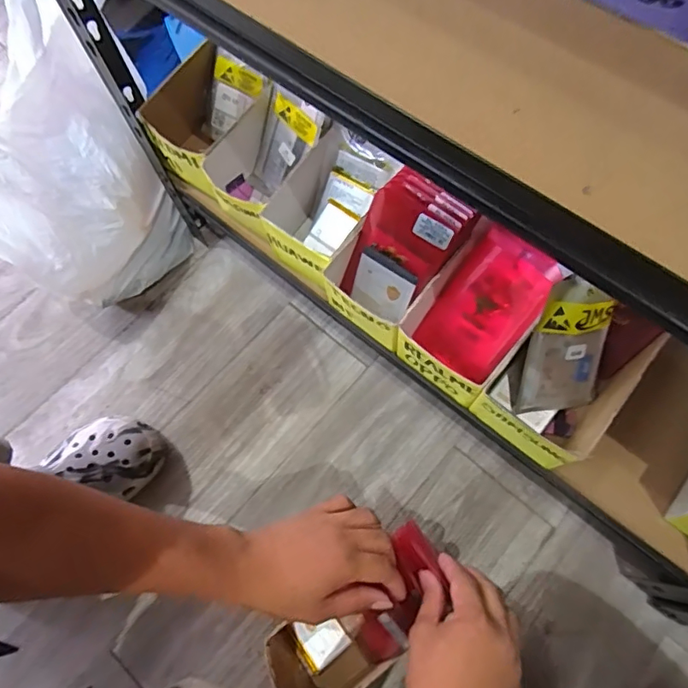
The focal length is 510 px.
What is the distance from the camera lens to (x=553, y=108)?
0.832 ft

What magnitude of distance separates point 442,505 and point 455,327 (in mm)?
247

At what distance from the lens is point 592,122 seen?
9.81 inches

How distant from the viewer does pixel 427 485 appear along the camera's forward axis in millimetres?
649

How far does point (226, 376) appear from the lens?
0.71m

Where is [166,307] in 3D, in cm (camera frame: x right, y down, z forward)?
(-25.9, -5.4, 74.0)

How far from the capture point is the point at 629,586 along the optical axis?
23.37 inches

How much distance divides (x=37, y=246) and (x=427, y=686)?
1.868ft

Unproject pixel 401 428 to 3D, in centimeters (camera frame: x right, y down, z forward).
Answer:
(7.5, 11.1, 67.5)

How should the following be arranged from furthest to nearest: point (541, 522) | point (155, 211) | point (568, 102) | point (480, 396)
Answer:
1. point (155, 211)
2. point (541, 522)
3. point (480, 396)
4. point (568, 102)

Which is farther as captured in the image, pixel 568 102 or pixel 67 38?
pixel 67 38

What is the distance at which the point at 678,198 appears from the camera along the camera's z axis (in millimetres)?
230

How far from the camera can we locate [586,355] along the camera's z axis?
48.4 centimetres

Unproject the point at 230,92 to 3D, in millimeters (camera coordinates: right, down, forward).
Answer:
(-136, -301, 606)

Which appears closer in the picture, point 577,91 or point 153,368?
point 577,91

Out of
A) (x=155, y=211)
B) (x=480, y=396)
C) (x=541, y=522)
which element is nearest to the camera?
(x=480, y=396)

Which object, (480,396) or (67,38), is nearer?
(480,396)

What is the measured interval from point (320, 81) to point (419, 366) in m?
0.30

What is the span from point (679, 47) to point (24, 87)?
23.94 inches

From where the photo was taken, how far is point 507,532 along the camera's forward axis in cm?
62.6

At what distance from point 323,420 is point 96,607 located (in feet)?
1.14

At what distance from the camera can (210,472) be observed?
663mm

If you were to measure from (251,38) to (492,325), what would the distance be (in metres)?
0.33
